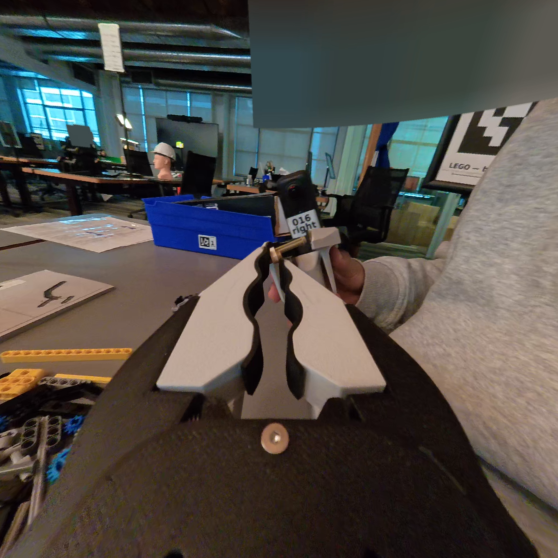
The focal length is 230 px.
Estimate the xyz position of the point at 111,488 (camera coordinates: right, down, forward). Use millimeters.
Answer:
(-31, 39, 43)

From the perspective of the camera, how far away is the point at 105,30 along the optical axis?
200.6cm

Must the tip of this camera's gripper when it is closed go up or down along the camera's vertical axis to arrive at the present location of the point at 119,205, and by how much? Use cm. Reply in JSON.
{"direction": "up", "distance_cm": 134.1}

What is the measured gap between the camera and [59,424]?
159mm

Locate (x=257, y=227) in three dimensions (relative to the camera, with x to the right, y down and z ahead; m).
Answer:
(-0.043, -0.105, 0.473)

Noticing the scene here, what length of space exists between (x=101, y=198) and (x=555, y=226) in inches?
228.93

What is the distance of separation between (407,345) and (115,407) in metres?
0.241

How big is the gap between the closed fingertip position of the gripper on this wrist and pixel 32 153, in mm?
5883

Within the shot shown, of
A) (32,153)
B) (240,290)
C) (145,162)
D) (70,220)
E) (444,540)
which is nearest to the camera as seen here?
(444,540)

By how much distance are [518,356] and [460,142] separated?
0.636m

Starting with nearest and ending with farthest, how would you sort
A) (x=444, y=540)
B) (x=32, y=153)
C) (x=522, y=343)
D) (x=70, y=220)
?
(x=444, y=540) → (x=522, y=343) → (x=70, y=220) → (x=32, y=153)

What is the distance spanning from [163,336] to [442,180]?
76.6cm

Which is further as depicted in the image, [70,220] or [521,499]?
[70,220]

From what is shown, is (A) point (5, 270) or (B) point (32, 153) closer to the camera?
(A) point (5, 270)

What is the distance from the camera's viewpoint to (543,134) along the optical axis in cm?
18.4

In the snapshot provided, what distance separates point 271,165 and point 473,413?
274.3 cm

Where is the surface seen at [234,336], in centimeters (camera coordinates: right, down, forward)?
(-1.5, 1.9, 7.9)

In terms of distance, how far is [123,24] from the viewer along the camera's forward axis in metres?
3.714

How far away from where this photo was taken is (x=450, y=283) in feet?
0.785

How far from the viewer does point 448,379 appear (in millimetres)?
176

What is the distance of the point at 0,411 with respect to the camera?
0.530ft

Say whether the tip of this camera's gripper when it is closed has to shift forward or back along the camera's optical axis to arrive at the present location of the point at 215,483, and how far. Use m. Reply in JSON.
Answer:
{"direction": "back", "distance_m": 0.109}

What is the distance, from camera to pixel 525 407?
0.135 m

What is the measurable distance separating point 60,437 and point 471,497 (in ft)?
0.707

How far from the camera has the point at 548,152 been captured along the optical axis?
0.176m

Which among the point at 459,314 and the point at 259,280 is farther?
the point at 459,314

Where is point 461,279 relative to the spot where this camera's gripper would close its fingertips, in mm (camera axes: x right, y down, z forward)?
(177, 15, 76)
